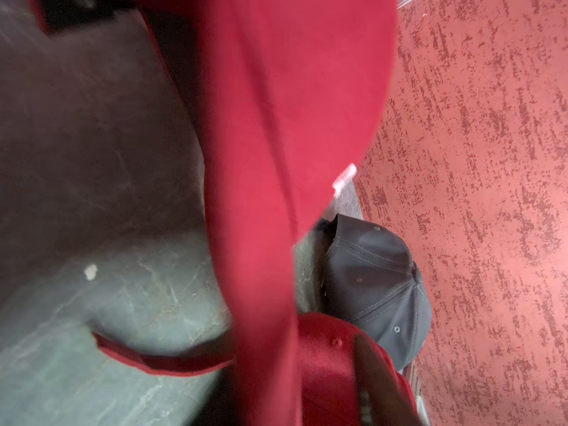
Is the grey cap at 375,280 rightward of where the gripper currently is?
yes

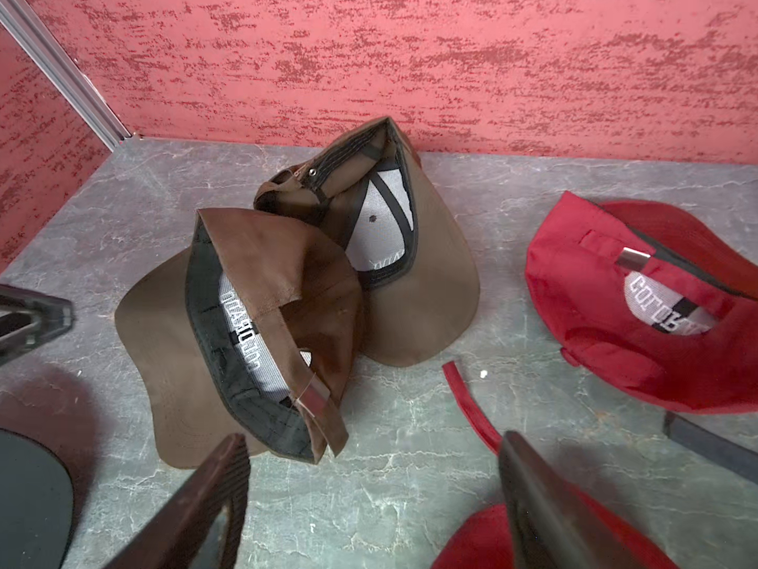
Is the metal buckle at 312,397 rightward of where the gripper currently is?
no

